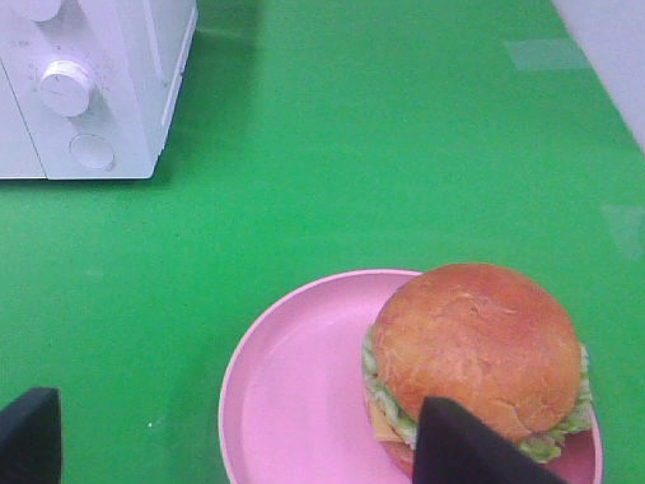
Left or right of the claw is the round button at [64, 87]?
left
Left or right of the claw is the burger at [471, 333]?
right
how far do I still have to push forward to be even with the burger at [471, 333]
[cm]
approximately 16.6 centimeters
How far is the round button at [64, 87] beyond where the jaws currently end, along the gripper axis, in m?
approximately 0.373 meters
